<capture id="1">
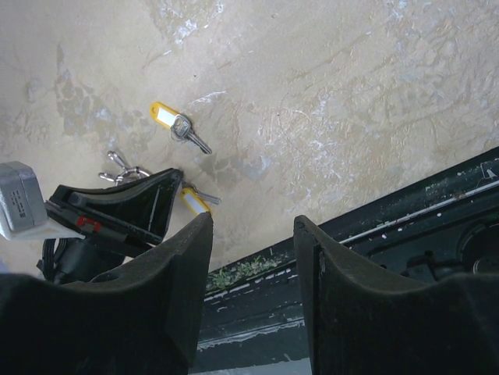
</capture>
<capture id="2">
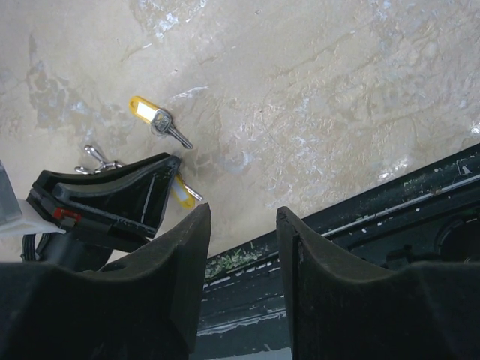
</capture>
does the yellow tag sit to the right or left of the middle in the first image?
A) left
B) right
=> A)
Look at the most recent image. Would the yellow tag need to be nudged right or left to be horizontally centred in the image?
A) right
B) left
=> A)
